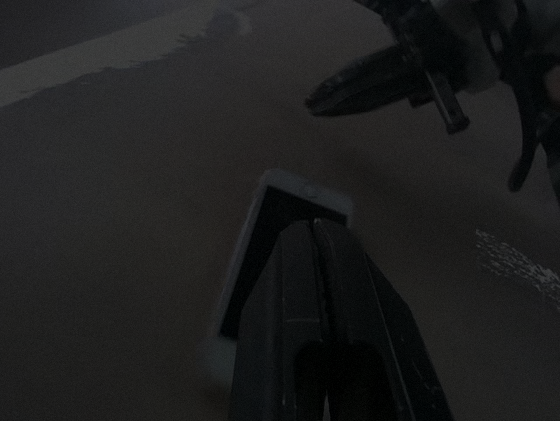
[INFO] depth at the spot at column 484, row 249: 0.246 metres
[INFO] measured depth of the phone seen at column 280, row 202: 0.200 metres
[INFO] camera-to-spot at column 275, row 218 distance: 0.192 metres
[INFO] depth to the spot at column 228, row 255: 0.174 metres
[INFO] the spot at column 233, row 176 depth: 0.210 metres
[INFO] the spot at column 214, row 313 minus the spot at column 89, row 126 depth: -0.044 metres
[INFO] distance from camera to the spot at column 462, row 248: 0.239 metres
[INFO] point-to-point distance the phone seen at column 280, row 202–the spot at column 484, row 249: 0.157 metres
